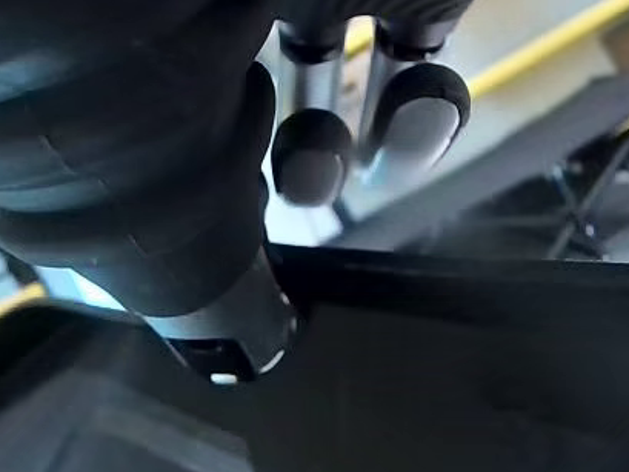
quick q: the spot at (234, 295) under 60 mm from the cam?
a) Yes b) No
b
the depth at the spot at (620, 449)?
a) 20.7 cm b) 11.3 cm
b
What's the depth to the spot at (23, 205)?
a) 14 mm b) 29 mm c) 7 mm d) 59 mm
d
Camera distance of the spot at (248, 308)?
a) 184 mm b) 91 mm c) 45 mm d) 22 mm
b
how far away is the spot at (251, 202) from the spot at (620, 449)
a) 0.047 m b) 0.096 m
b
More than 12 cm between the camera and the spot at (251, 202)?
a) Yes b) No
b
